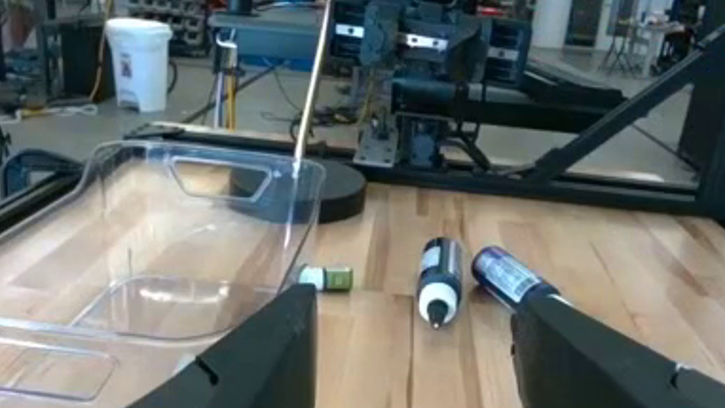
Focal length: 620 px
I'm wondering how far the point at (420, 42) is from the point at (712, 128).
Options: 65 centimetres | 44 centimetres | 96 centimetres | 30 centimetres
44 centimetres
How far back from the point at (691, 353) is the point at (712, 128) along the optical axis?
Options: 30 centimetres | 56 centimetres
30 centimetres
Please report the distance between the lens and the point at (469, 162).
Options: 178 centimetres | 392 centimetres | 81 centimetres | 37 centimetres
81 centimetres
